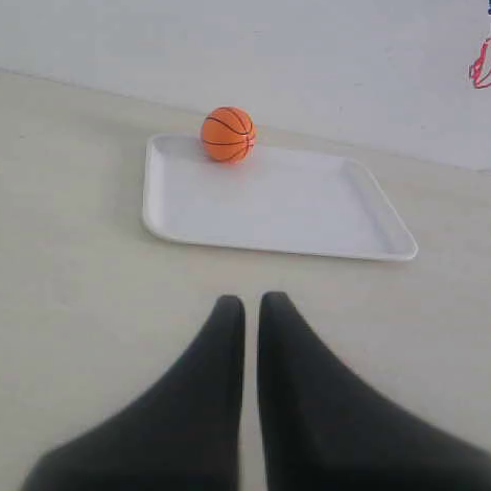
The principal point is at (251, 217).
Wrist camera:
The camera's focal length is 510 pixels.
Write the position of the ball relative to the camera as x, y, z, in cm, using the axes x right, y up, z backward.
(-2.4, 8.7, -53.0)

